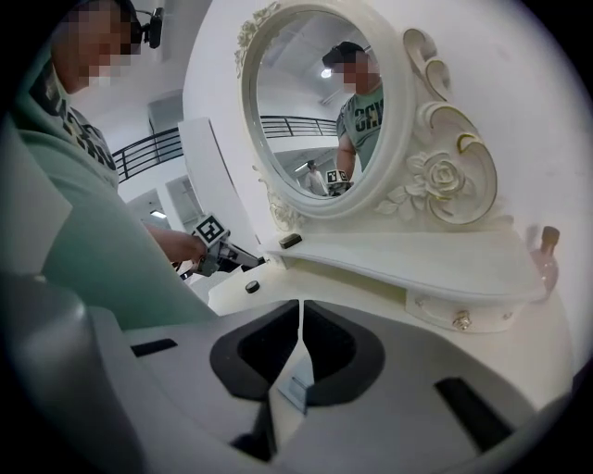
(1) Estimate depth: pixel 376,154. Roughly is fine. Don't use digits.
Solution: twenty centimetres
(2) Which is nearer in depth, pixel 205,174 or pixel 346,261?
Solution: pixel 346,261
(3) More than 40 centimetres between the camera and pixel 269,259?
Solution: yes
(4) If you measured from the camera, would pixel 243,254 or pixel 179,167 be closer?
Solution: pixel 243,254
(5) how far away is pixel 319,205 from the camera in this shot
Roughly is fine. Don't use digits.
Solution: thirty-seven centimetres
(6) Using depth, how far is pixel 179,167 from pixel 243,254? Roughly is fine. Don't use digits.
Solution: three hundred fifty-nine centimetres
